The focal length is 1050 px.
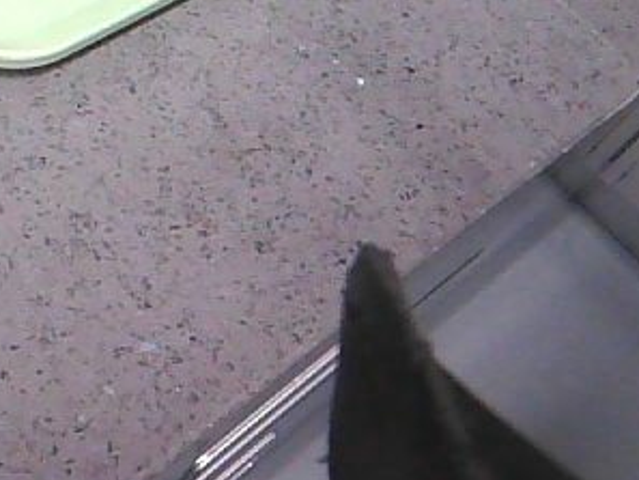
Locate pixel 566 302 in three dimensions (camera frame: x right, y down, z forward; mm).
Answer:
(269, 67, 1229)

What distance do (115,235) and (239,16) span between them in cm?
11.0

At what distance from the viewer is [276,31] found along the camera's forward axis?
0.40 meters

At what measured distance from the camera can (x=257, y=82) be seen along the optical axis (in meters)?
0.38

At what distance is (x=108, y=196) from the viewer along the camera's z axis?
340 mm

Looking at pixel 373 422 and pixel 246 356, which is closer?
pixel 373 422

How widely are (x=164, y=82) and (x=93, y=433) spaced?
13.1 centimetres

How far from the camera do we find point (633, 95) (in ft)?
1.44

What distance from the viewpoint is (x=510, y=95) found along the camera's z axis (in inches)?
16.44

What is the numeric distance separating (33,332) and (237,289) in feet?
0.22

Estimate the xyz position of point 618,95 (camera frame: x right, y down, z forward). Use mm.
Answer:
(117, -58, 435)

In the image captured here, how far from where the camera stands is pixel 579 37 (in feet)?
1.46

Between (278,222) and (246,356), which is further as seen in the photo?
(278,222)

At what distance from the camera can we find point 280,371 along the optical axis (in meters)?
0.33

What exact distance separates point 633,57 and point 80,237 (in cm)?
24.6

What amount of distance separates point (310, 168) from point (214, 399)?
0.310 feet

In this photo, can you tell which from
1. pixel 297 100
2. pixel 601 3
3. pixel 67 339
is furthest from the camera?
pixel 601 3

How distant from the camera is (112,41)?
37.2 centimetres

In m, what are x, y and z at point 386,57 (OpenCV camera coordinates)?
(0.026, -0.070, 0.408)

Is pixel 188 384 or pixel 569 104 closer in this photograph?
pixel 188 384

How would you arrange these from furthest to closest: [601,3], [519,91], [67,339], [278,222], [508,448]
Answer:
[601,3], [519,91], [278,222], [67,339], [508,448]

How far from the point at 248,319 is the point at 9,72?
0.12 meters

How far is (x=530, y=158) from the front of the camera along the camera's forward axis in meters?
0.41
